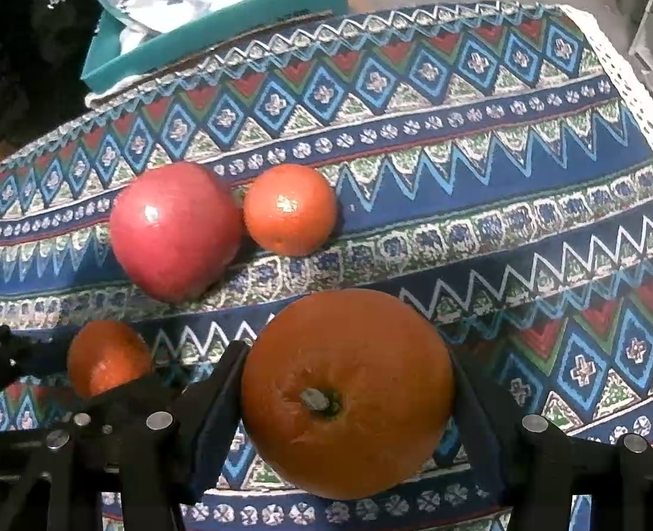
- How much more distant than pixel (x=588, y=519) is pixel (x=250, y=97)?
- Around 126 mm, I think.
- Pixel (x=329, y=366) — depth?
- About 85 mm from the camera.
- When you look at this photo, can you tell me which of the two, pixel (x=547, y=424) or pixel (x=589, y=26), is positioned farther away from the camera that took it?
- My answer is pixel (x=589, y=26).
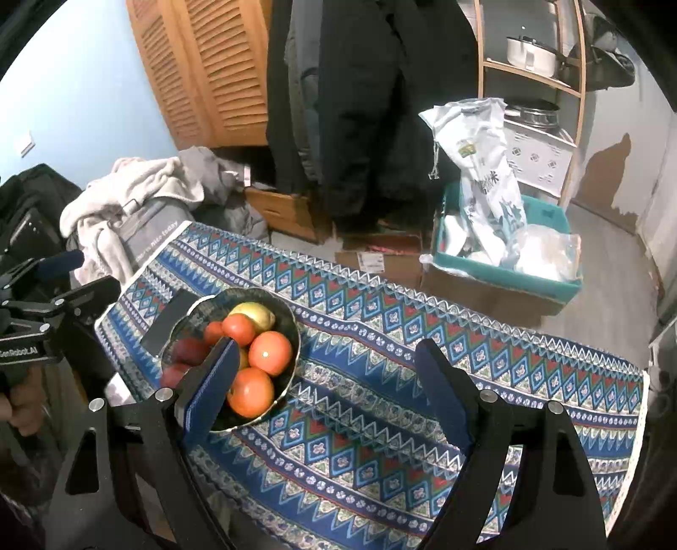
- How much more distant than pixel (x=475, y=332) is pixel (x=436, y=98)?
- Around 88 mm, I think.
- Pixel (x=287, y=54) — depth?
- About 430 mm from the camera.
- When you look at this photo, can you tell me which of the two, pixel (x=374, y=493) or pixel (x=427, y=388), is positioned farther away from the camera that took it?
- My answer is pixel (x=374, y=493).
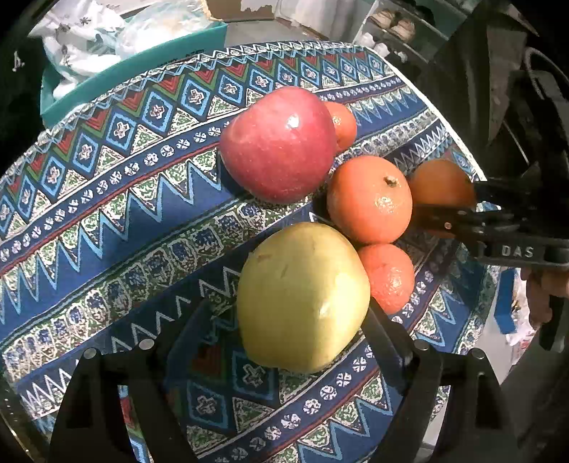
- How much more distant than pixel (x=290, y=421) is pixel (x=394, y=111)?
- Around 139 mm, I think.
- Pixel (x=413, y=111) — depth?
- About 244 mm from the camera.
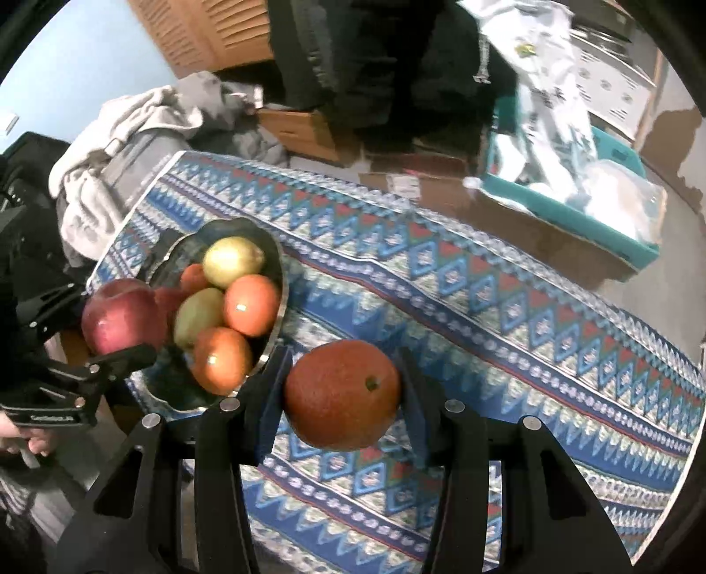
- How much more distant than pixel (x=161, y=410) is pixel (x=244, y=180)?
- Around 128 mm, I think.
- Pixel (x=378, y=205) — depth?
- About 305 mm from the camera.
